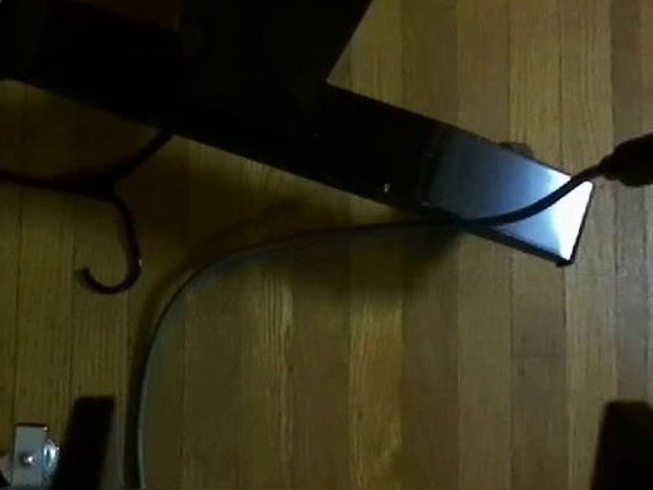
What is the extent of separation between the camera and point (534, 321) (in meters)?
0.92

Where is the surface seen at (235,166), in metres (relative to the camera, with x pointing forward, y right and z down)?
(0.890, -0.088, -0.074)

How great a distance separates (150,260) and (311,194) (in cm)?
16.7

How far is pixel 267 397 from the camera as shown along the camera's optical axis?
857mm

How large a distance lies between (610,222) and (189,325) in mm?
420

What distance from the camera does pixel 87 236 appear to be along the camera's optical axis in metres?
0.85

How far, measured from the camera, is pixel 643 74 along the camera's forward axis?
3.244ft

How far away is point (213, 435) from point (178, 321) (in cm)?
11.1

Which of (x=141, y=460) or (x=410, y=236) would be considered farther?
(x=410, y=236)

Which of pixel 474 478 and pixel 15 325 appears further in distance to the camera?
pixel 474 478

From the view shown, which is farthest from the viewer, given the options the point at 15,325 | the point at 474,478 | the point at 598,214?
the point at 598,214

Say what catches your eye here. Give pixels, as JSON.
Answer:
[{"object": "hanger", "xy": [49, 180]}]

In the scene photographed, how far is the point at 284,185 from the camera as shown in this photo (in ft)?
2.94

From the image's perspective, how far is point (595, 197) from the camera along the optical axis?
0.95 metres

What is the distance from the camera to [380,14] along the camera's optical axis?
0.95 m

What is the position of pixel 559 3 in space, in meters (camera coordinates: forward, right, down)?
(0.985, 0.223, -0.235)

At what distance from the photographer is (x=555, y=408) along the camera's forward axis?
909mm

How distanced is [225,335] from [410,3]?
37.6 centimetres
